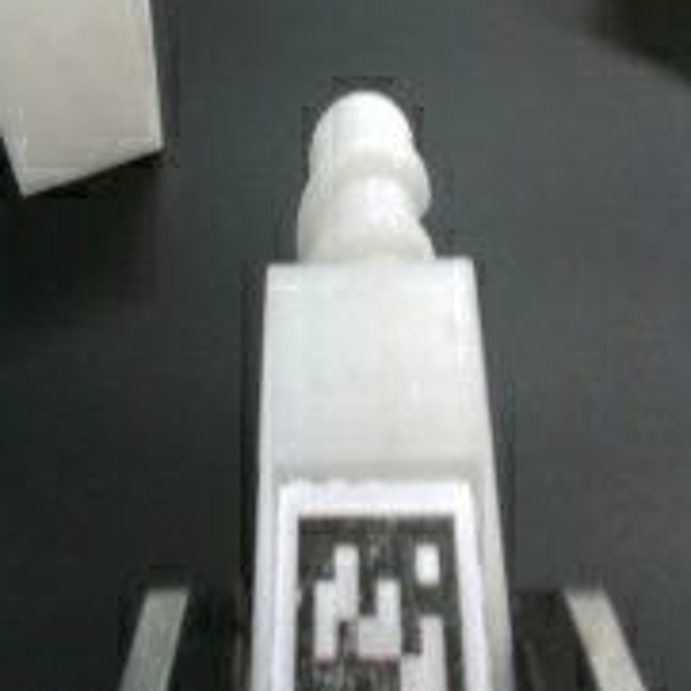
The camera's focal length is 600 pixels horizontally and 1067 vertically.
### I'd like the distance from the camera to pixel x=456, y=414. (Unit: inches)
3.1 in.

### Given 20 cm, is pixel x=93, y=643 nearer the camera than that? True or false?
True.

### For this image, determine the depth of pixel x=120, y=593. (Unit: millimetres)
104 mm.

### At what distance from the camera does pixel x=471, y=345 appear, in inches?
3.3 in.

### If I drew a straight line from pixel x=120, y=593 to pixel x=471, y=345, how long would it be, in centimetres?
6.4 cm.

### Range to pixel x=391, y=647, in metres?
0.066 m.

